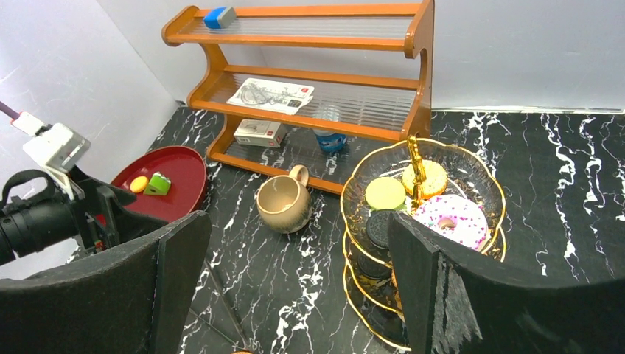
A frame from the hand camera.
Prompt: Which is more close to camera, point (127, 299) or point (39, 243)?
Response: point (127, 299)

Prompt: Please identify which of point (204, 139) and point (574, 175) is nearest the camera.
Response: point (574, 175)

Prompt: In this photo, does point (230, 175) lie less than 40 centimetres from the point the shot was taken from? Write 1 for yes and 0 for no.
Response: 0

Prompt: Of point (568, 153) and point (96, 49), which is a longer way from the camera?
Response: point (96, 49)

